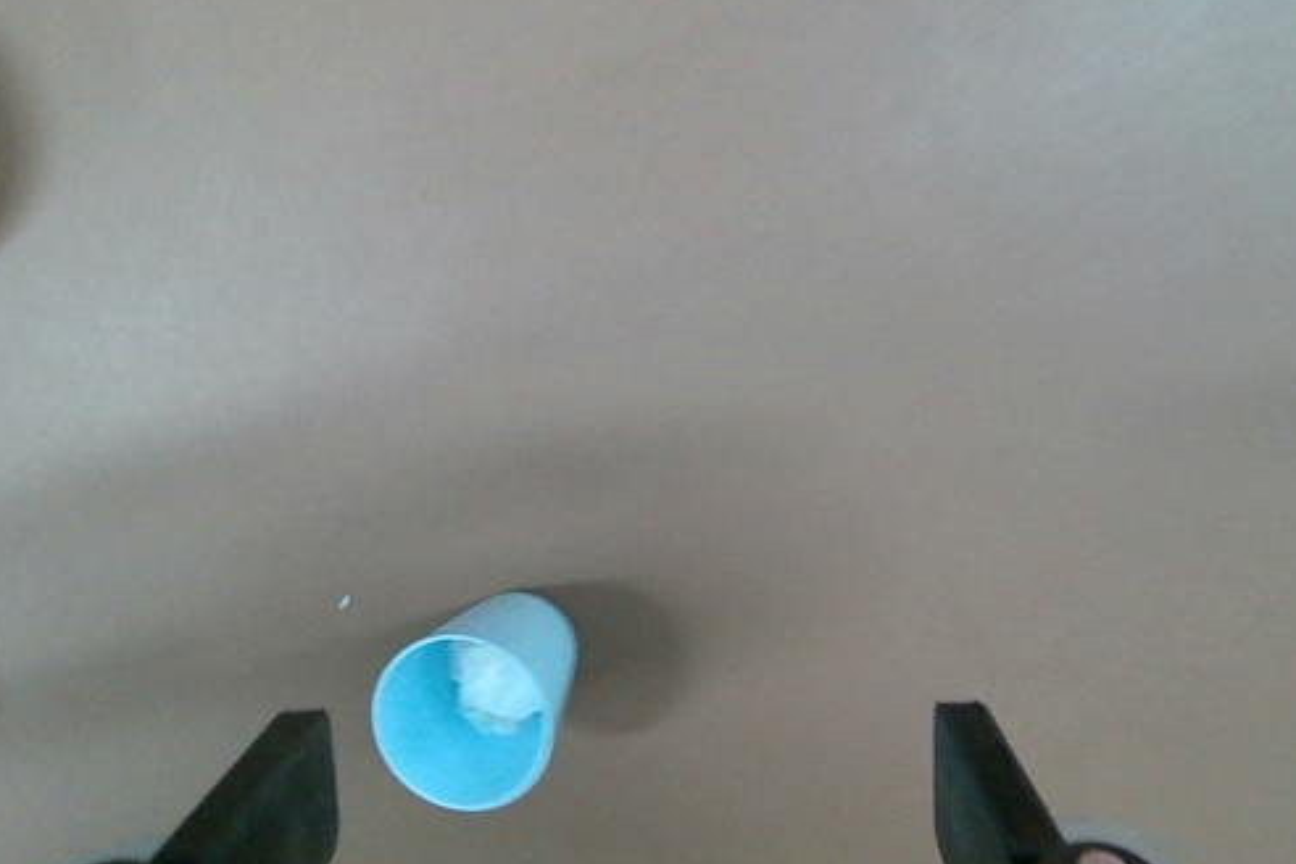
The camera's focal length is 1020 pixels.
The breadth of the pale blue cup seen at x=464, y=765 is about 9.0cm.
